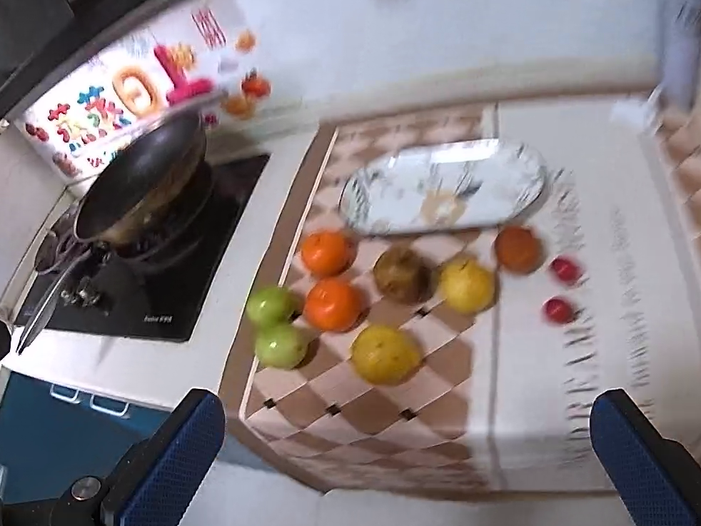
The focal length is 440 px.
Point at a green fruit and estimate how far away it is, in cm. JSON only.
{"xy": [280, 347], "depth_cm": 47.6}
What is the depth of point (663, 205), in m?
0.488
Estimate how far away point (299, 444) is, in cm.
49.3
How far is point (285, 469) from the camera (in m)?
0.608
